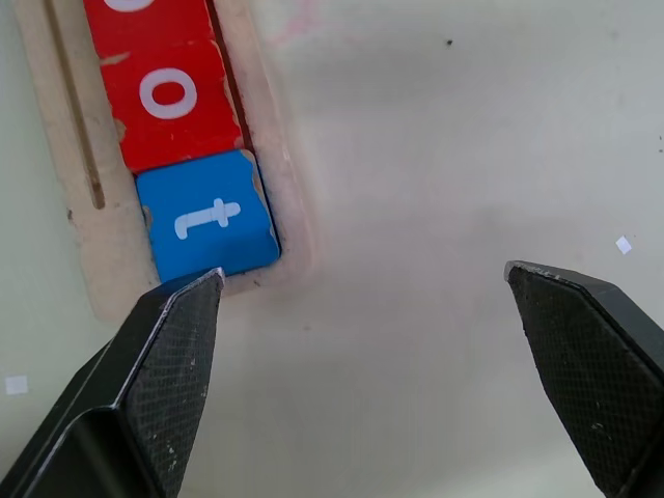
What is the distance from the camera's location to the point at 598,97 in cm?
12.7

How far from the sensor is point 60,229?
104 mm

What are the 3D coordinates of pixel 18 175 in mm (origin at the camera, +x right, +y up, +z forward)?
(-80, 19, 104)

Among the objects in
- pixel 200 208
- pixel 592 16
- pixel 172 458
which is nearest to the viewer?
pixel 172 458

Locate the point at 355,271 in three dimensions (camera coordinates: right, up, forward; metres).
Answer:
(0.008, -0.006, 0.112)

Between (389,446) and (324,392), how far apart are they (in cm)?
2.3

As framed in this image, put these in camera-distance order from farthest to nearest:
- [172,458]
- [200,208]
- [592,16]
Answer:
[592,16] > [200,208] > [172,458]

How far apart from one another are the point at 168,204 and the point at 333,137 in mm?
48

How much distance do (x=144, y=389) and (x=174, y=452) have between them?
0.015m

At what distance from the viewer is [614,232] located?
12.2 centimetres

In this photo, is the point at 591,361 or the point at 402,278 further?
the point at 402,278

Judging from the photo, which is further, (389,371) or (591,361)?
(389,371)

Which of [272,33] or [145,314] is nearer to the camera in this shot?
[145,314]

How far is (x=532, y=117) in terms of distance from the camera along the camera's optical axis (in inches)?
4.86

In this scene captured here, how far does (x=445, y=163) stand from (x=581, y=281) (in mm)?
54

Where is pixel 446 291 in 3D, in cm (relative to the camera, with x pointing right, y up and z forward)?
(3.3, -1.2, 11.4)

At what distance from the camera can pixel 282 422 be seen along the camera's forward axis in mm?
104

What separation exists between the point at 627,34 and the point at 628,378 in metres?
0.123

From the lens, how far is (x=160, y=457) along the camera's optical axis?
0.207 feet

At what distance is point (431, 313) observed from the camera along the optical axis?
113 millimetres

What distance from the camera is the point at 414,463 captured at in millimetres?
107

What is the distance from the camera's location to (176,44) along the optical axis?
0.340 ft

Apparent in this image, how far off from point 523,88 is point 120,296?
0.425ft
